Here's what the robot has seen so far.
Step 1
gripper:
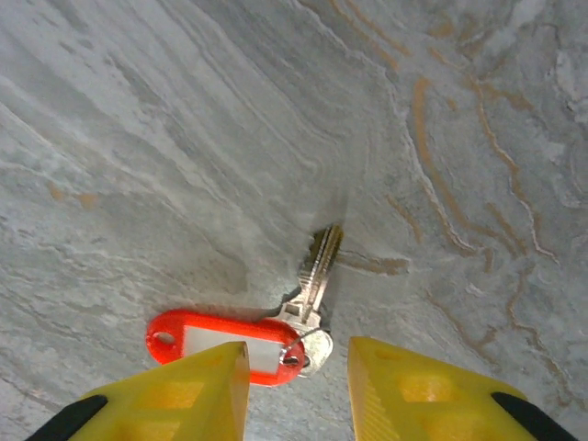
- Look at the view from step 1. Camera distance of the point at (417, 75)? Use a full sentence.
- Seen from the camera, the point at (417, 75) lies at a depth of 0.083 metres.
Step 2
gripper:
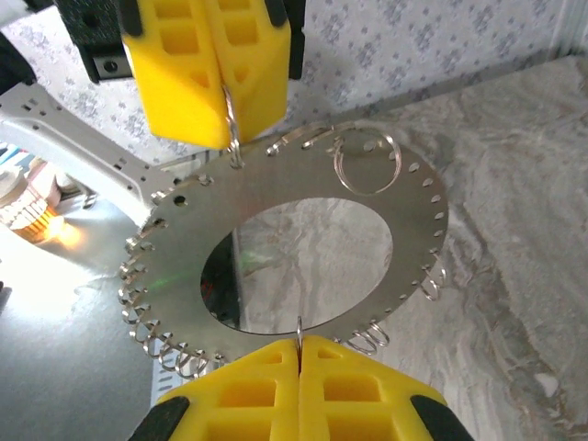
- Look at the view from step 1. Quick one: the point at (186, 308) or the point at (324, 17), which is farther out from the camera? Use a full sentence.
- Of the pair the point at (324, 17) and the point at (186, 308), the one farther out is the point at (186, 308).
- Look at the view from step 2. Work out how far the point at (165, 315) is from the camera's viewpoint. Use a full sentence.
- The depth of the point at (165, 315) is 0.140 metres.
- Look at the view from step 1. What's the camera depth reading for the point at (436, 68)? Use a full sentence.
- The point at (436, 68) lies at roughly 0.082 metres from the camera.
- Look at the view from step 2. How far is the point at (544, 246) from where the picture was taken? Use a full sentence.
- From the lens, the point at (544, 246) is about 0.446 metres away.
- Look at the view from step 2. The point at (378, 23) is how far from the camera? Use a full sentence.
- From the lens, the point at (378, 23) is about 0.641 metres away.
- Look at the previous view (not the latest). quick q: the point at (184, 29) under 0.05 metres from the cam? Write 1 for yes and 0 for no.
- 0
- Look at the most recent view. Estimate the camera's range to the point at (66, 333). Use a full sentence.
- Measured from the camera, the point at (66, 333) is 0.517 metres away.
